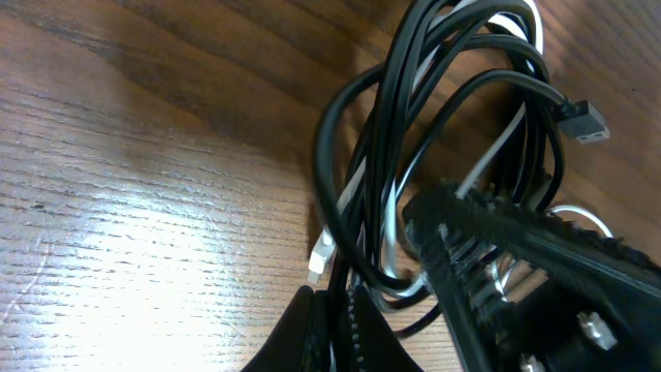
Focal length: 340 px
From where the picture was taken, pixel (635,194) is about 9.4 inches away.
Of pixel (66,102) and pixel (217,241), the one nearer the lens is pixel (66,102).
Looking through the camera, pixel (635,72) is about 7.5 inches away.
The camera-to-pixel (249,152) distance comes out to 4.6 inches.
